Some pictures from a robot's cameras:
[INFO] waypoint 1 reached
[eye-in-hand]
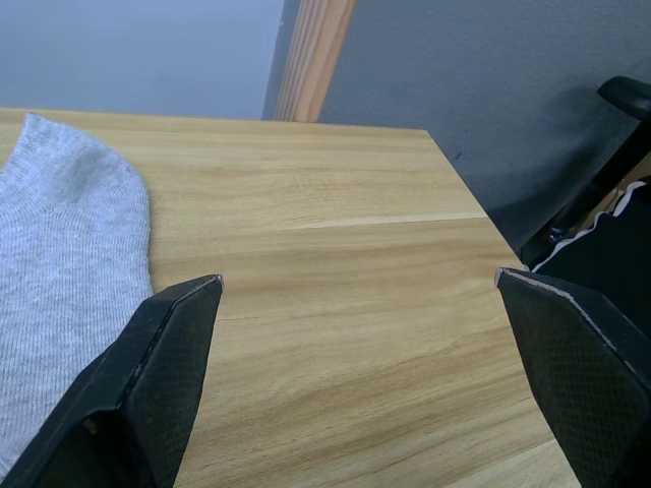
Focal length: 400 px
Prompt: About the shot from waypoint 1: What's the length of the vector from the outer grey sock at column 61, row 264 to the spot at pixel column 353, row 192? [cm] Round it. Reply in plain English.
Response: The outer grey sock at column 61, row 264 and the spot at pixel column 353, row 192 are 17 centimetres apart.

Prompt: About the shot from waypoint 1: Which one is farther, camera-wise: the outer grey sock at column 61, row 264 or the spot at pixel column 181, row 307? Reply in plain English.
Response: Of the outer grey sock at column 61, row 264 and the spot at pixel column 181, row 307, the one sitting further away is the outer grey sock at column 61, row 264.

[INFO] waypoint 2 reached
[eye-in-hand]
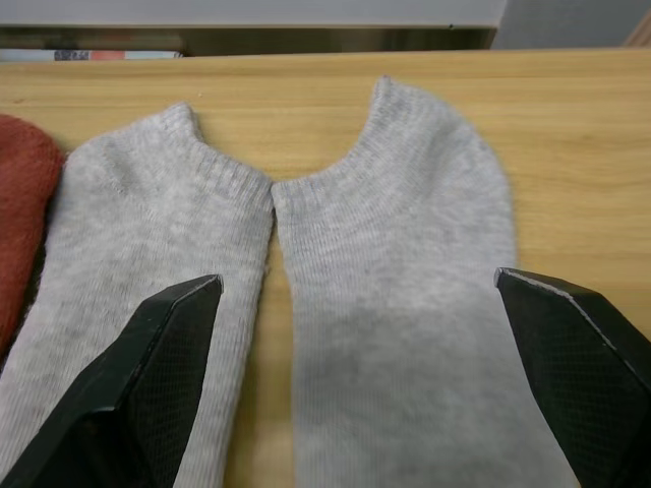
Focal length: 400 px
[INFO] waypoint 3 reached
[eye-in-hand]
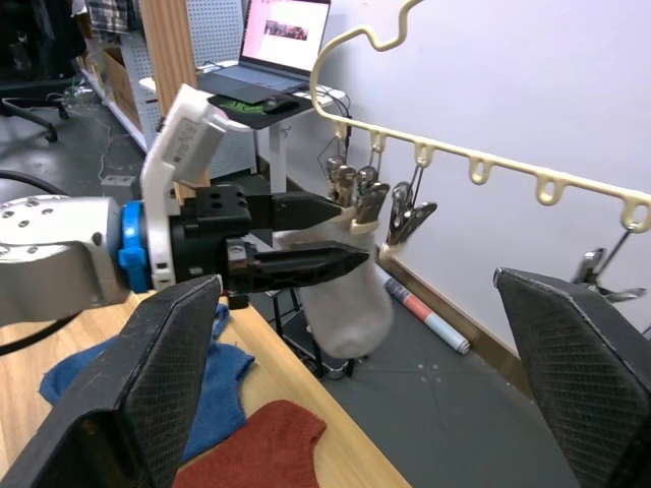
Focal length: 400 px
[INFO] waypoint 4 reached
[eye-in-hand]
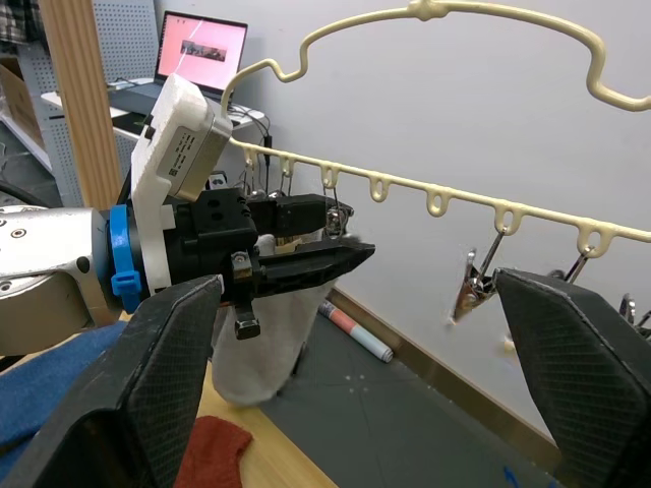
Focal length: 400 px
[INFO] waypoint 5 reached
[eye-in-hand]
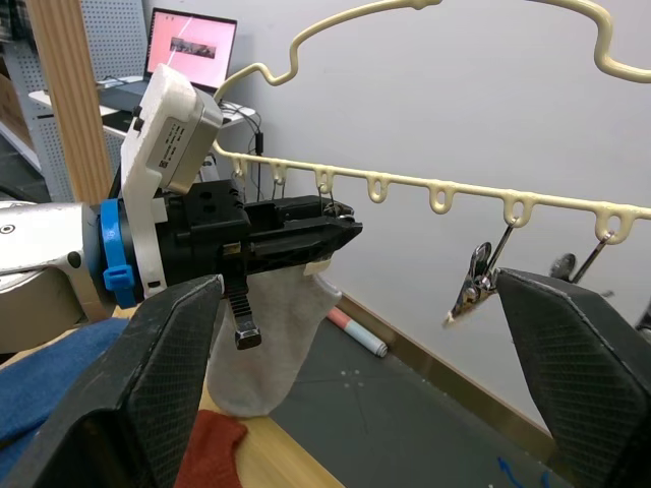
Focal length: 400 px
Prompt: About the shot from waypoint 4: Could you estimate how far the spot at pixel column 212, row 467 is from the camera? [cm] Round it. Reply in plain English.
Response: The range from the camera to the spot at pixel column 212, row 467 is 31 centimetres.

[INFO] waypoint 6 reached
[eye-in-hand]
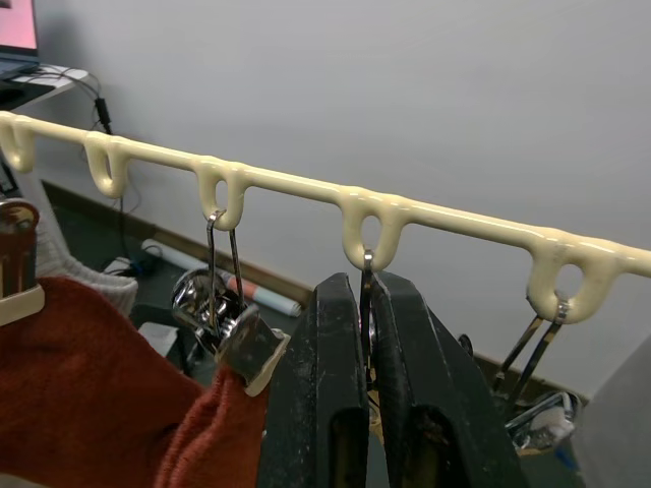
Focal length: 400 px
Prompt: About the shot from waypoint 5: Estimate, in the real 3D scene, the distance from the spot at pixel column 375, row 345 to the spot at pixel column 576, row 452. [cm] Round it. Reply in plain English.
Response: Measured point to point, the spot at pixel column 375, row 345 and the spot at pixel column 576, row 452 are 111 centimetres apart.

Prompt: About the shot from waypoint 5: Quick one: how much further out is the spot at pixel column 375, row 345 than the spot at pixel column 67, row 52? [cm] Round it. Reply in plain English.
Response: Taking the spot at pixel column 67, row 52 as the reference, the spot at pixel column 375, row 345 is farther away by 77 centimetres.

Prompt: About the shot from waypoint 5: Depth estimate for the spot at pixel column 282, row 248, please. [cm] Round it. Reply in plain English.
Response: The z-distance from the camera to the spot at pixel column 282, row 248 is 20 centimetres.

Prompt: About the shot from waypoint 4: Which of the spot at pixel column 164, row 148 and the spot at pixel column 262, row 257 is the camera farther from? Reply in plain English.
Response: Of the spot at pixel column 164, row 148 and the spot at pixel column 262, row 257, the one sitting further away is the spot at pixel column 262, row 257.

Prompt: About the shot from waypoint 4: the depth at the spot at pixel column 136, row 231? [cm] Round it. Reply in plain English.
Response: The spot at pixel column 136, row 231 sits 18 centimetres from the camera.

